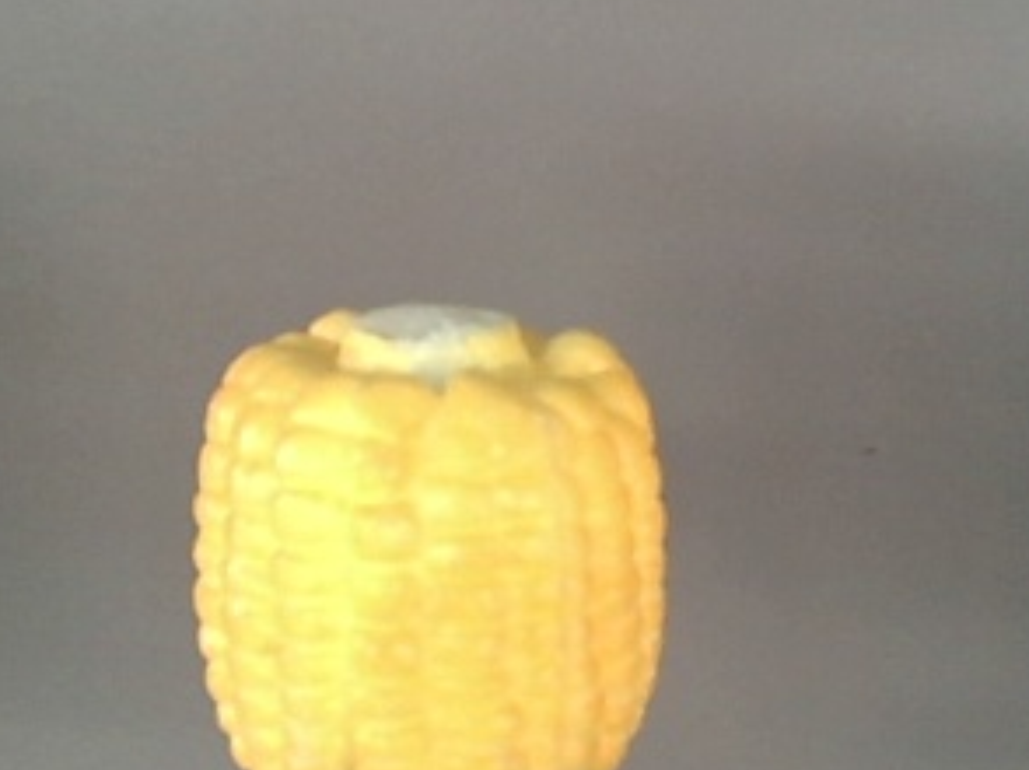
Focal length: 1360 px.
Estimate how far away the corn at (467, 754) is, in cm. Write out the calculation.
Physical span ≈ 3.9 cm
Edges: (236, 754), (621, 754)
Span in pixels = 621 − 236 = 385 px
Distance from the camera = focal length × physical span / span in pixels = 1360 × 3.9 / 385 = 13.8 cm
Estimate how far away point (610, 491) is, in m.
0.134
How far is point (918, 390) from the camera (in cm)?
44.9
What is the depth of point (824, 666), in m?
0.484
